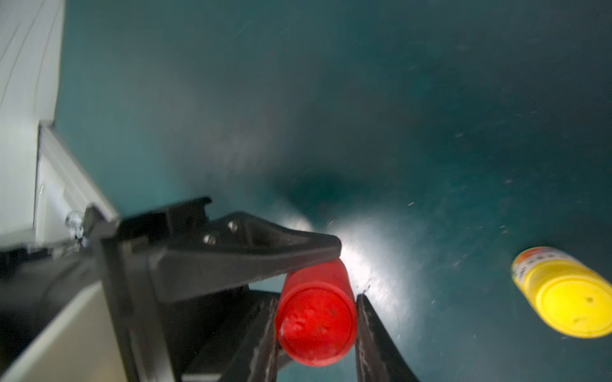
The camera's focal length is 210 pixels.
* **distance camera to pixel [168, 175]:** 29.5 cm
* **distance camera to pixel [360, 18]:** 16.8 cm
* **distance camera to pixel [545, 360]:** 15.0 cm
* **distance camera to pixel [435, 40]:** 15.1 cm
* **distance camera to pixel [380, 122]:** 17.3 cm
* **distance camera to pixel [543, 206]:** 14.0 cm
